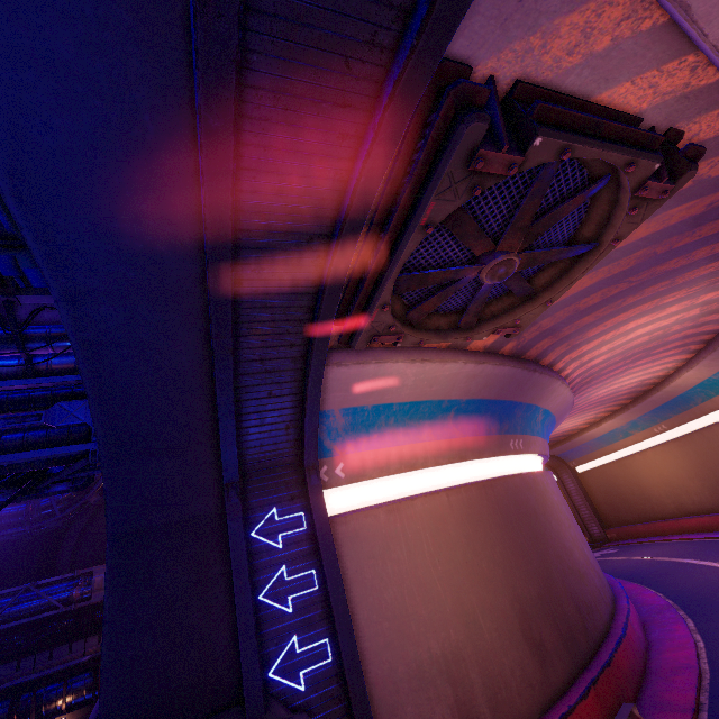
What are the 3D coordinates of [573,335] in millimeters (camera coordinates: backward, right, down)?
(-15117, 8999, -1016)

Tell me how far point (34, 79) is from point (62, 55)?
463mm

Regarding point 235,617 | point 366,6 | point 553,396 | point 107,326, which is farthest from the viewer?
point 553,396

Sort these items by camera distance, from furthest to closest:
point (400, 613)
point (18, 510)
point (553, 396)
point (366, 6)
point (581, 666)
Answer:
point (18, 510) → point (553, 396) → point (581, 666) → point (400, 613) → point (366, 6)

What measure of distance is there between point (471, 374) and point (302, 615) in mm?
8610

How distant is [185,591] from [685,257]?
57.4 ft

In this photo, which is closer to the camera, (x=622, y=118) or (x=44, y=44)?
(x=44, y=44)

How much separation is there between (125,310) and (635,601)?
28254 mm

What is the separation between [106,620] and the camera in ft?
24.7

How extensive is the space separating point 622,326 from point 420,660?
608 inches

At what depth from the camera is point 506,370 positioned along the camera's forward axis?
13500 mm

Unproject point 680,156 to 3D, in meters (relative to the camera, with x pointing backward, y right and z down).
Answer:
(-6.69, 5.97, -3.77)

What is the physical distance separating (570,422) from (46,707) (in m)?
45.0

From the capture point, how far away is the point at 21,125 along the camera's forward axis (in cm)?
437

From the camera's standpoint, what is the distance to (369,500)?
1155 cm

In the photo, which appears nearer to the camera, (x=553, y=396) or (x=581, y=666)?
(x=581, y=666)

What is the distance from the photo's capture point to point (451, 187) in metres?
5.42

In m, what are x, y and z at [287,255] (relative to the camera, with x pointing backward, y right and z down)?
(-6.59, -1.33, -1.90)

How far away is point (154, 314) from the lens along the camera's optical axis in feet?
23.8

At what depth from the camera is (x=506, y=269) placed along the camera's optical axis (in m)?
7.57

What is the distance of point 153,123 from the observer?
185 inches

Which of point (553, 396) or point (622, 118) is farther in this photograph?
point (553, 396)

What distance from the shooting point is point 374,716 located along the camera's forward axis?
8.45 m
